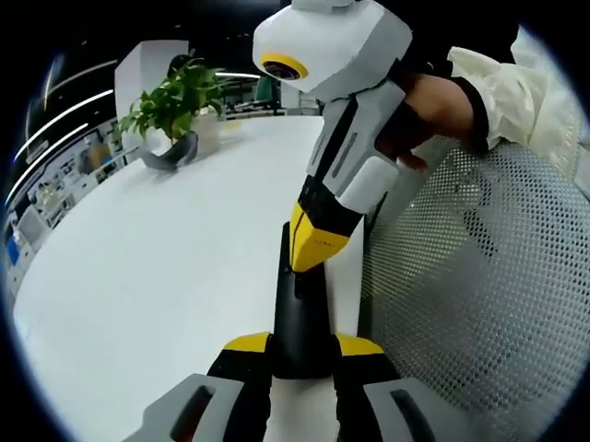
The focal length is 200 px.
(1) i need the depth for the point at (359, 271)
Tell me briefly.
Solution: From where the picture was taken, the point at (359, 271) is about 17.0 centimetres away.
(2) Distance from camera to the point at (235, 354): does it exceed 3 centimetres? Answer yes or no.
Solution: Yes
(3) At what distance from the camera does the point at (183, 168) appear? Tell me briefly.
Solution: From the viewpoint of this photo, the point at (183, 168) is 40.9 centimetres away.
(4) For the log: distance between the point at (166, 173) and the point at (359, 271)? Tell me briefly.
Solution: The 3D distance between the point at (166, 173) and the point at (359, 271) comes to 51.6 centimetres.
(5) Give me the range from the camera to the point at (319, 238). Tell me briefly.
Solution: Seen from the camera, the point at (319, 238) lies at a depth of 10.9 centimetres.
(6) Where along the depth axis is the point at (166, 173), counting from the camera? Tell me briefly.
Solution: The camera sees the point at (166, 173) at a depth of 40.2 centimetres.
